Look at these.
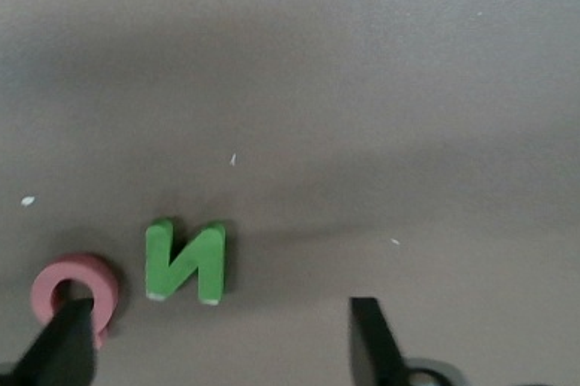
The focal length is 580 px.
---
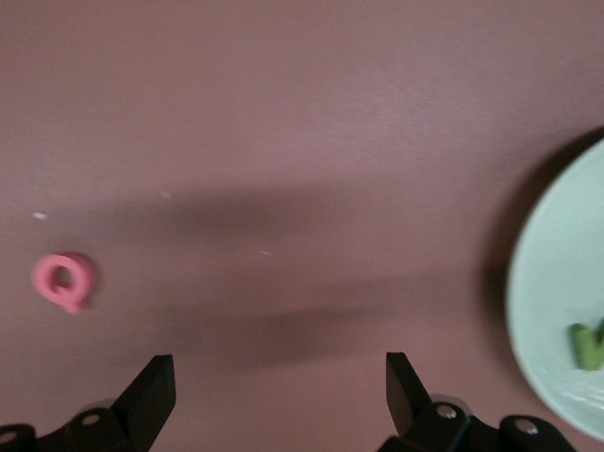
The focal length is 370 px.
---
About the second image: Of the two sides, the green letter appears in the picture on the right.
